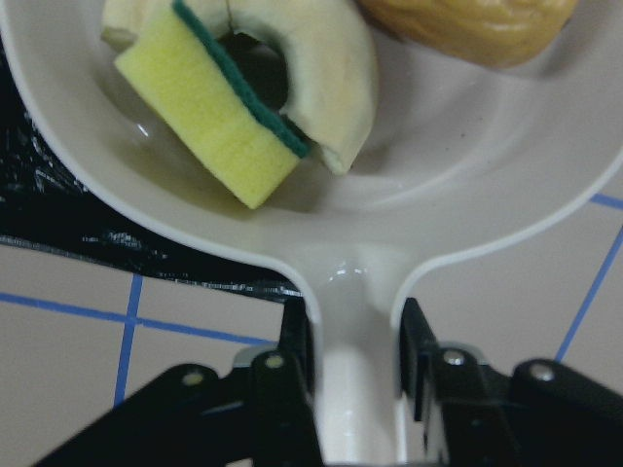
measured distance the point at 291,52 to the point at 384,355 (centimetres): 11.0
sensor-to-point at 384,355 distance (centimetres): 13.8
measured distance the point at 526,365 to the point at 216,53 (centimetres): 12.7
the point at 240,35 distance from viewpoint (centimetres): 18.8
